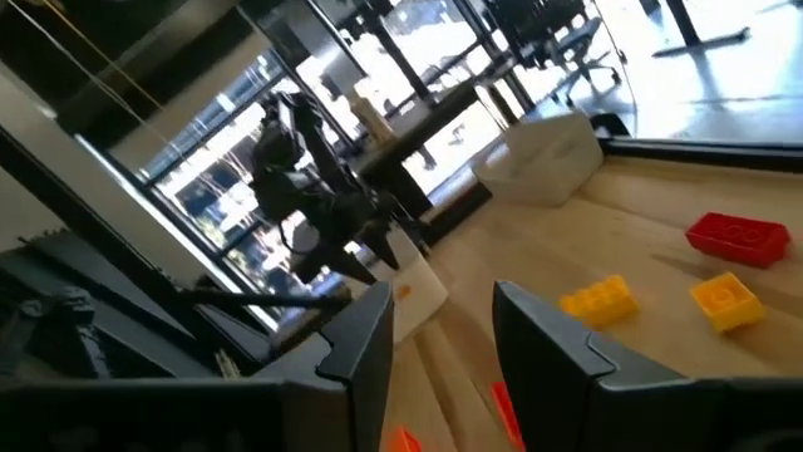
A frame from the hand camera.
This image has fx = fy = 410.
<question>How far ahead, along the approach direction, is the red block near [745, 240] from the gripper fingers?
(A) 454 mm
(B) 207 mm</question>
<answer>B</answer>
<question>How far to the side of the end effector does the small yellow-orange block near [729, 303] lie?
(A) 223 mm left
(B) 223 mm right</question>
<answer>B</answer>
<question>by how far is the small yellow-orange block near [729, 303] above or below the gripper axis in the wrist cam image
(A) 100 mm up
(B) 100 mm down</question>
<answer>B</answer>
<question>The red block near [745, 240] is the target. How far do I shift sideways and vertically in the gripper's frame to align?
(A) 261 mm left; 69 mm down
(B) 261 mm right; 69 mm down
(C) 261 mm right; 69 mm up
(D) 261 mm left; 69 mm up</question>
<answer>B</answer>
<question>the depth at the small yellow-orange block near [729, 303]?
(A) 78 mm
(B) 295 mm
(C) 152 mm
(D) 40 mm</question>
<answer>B</answer>
